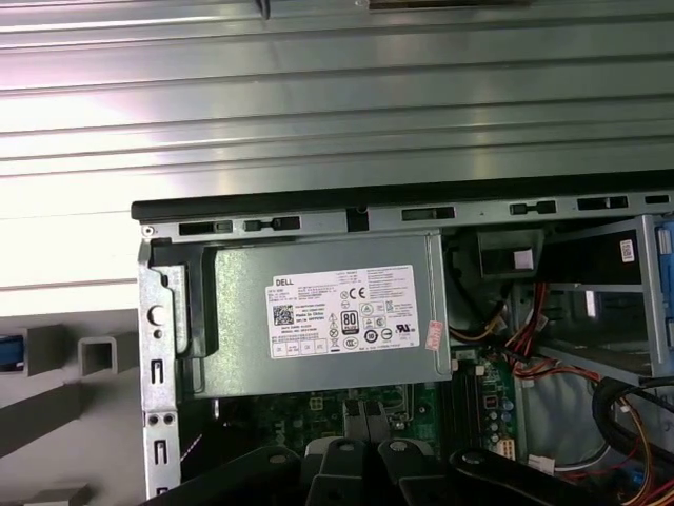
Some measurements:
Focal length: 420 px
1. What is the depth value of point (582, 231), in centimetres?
27.4 cm.
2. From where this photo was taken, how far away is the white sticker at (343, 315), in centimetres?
21.6 cm.
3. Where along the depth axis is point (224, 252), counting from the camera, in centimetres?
21.5 cm.
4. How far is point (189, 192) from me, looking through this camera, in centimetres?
37.8 cm.
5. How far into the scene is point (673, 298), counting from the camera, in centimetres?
21.6 cm.
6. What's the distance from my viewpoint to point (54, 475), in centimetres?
35.6 cm.
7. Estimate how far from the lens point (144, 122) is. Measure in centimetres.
38.1 cm.
